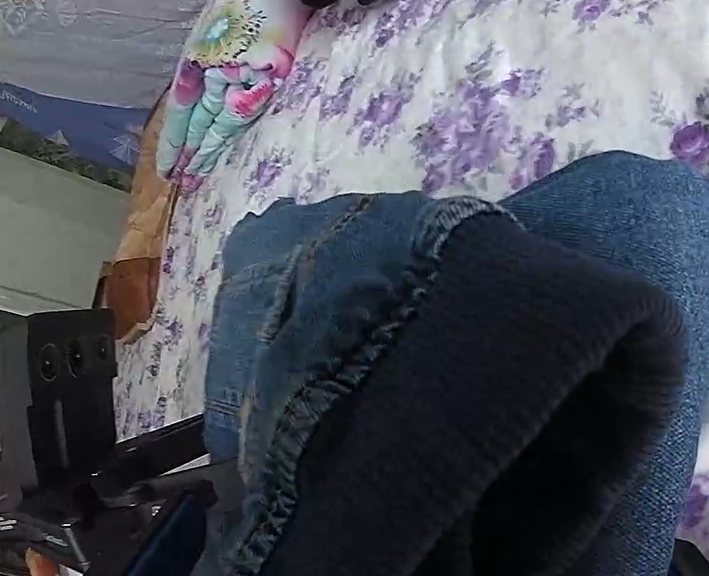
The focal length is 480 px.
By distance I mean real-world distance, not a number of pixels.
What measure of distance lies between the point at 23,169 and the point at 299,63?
1.737 meters

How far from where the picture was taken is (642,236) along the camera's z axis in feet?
0.273

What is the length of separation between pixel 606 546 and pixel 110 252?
6.582 ft

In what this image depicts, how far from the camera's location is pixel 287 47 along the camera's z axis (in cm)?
44.6

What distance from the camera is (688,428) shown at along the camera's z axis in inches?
2.77

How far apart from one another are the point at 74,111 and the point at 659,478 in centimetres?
174.3

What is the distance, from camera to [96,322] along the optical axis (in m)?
0.244

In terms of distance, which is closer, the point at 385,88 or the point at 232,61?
the point at 385,88

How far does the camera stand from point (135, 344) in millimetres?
934

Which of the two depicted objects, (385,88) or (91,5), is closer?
(385,88)

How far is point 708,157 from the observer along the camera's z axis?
0.099 meters

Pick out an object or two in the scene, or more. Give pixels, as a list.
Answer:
- jeans (458,449)

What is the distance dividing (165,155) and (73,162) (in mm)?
1290

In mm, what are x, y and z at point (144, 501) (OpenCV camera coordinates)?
(-80, 76, 155)

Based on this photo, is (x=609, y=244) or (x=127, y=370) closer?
(x=609, y=244)

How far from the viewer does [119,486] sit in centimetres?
16.1

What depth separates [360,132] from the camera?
0.955 ft

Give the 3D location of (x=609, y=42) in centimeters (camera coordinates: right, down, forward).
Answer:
(8.5, -9.0, 13.7)
